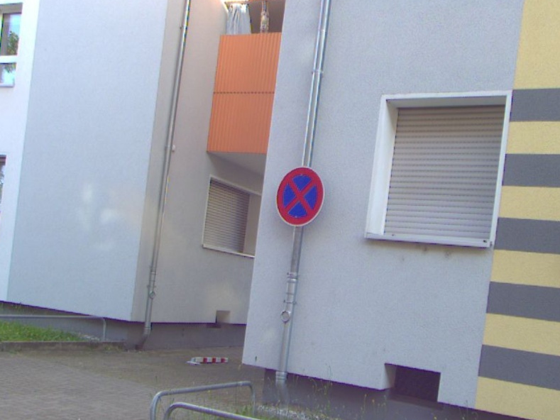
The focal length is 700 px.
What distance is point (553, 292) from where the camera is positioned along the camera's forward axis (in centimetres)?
593

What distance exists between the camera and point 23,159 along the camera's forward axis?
44.0ft

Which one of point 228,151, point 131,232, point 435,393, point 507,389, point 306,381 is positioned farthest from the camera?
point 228,151

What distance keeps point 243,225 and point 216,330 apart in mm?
2382

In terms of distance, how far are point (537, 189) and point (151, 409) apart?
4.37 meters

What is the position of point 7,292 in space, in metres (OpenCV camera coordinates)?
(-5.09, 1.50, 13.22)

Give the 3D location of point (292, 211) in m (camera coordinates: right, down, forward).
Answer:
(0.13, 0.03, 7.23)

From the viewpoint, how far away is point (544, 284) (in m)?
5.98

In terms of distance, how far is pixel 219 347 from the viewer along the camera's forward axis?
1461 centimetres

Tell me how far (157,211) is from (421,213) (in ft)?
20.9

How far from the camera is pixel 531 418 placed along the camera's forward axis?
19.0 ft

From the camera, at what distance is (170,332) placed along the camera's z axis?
13116 mm

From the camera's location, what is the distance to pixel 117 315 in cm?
1197

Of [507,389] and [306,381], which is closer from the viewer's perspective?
[507,389]

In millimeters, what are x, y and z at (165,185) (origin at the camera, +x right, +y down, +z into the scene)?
(-1964, -383, 12293)

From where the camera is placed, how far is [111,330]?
1218 centimetres

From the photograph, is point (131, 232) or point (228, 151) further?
point (228, 151)

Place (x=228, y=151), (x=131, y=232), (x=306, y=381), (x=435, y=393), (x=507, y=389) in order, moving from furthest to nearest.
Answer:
(x=228, y=151)
(x=131, y=232)
(x=306, y=381)
(x=435, y=393)
(x=507, y=389)

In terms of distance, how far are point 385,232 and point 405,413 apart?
1762mm

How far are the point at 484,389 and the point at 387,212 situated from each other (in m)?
2.00

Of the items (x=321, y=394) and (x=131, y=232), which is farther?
(x=131, y=232)

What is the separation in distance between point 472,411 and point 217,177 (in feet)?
28.6

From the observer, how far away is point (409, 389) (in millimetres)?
6768
